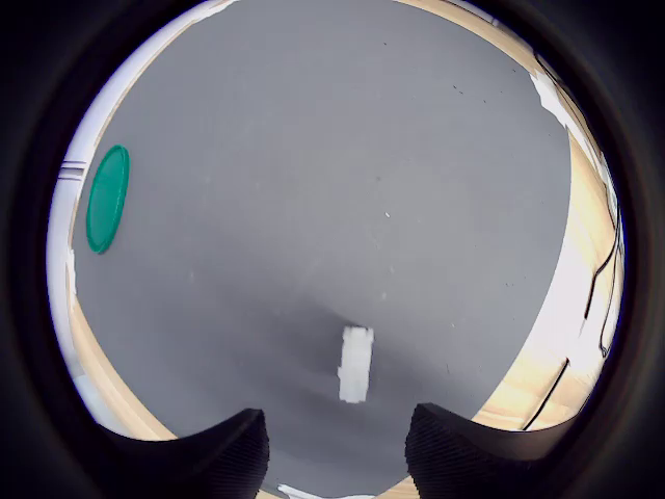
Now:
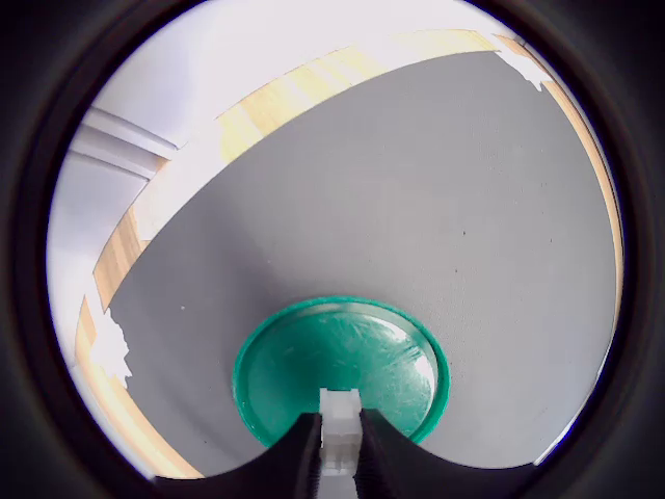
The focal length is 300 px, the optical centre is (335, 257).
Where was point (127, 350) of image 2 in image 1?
[73, 260]
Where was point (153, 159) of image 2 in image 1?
[80, 172]
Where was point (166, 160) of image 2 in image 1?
[83, 169]
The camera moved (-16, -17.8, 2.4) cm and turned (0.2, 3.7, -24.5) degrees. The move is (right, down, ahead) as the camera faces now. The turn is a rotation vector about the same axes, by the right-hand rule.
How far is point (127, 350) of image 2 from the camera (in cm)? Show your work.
Match in image 1: (73, 260)
Lens distortion: too large to triangulate
Estimated depth: about 11.1 cm
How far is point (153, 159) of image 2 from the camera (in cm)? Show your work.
Match in image 1: (80, 172)
Lens distortion: too large to triangulate
Estimated depth: about 10.3 cm
